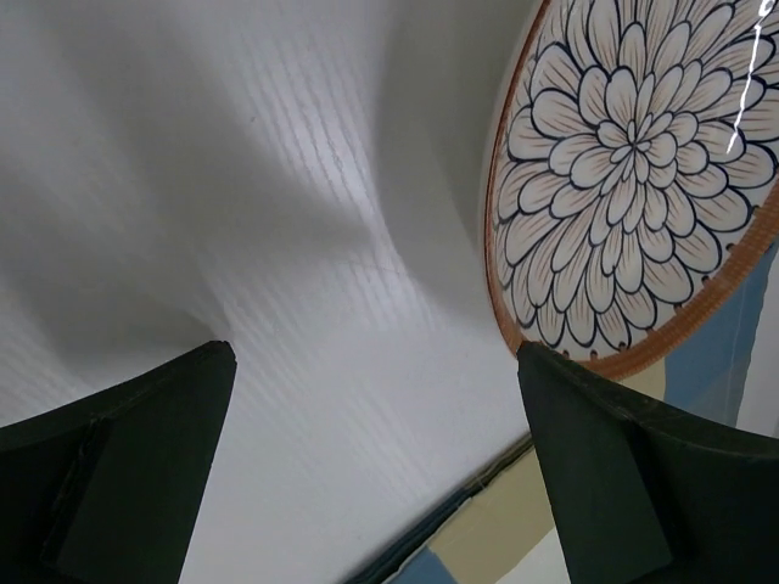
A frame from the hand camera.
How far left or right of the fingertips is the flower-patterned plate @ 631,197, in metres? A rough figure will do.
0.11 m to the right, approximately.
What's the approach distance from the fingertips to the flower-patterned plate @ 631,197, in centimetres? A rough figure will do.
Roughly 9 cm ahead of the tips.
